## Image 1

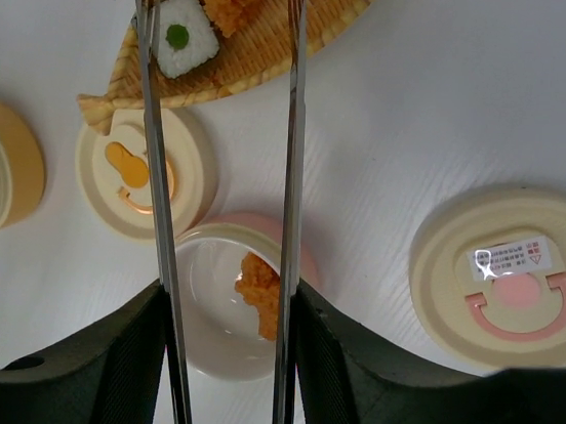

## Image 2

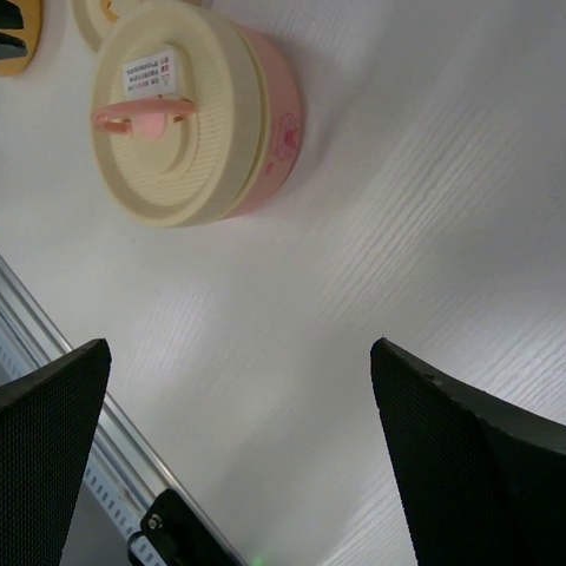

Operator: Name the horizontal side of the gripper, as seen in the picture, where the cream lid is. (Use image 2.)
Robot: Left
